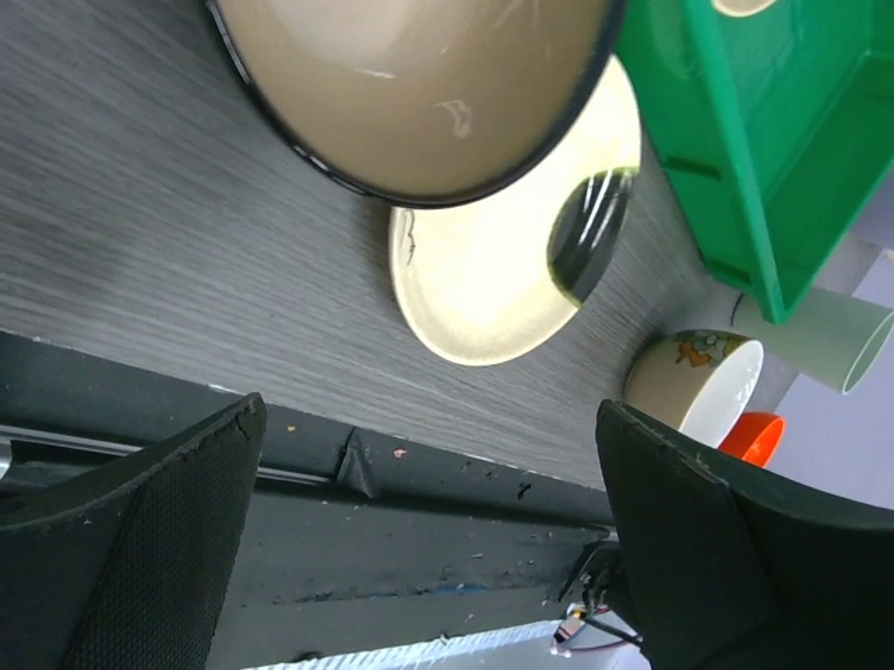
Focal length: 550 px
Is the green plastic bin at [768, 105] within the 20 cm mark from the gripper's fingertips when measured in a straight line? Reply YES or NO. NO
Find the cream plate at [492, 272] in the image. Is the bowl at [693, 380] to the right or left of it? Right
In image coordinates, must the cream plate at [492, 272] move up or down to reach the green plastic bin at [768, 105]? Up
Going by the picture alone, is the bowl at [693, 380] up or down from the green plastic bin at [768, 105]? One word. Down
